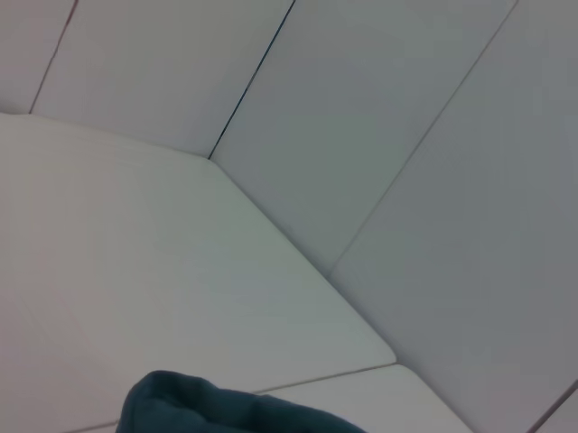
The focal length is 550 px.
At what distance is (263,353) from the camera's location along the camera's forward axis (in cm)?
66.9

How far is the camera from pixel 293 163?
105.6cm

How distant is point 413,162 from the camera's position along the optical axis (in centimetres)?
89.9

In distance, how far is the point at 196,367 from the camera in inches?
22.79

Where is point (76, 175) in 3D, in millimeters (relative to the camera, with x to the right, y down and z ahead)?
(-300, -65, 804)

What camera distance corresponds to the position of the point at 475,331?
80.8 centimetres

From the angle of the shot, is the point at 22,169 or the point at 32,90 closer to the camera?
the point at 22,169

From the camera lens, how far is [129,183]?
0.88 metres

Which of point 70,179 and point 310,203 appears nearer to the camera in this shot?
point 70,179

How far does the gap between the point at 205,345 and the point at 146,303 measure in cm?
8.3

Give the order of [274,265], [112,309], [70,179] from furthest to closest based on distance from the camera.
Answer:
[274,265] > [70,179] > [112,309]

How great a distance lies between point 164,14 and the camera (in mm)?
927

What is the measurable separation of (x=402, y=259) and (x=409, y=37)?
14.57 inches

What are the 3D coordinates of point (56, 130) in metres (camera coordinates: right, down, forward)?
(-0.368, -0.146, 0.902)

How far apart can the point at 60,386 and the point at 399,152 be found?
2.104 feet

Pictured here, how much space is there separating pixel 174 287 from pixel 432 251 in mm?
409

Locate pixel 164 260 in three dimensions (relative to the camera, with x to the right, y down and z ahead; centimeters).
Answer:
(-15.7, 5.4, 73.2)

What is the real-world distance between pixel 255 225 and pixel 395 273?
0.899 feet

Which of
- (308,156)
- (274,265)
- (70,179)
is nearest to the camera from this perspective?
(70,179)

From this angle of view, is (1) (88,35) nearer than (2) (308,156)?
Yes

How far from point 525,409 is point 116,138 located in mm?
795

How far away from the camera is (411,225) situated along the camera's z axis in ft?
2.92

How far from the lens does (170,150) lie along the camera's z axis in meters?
1.11
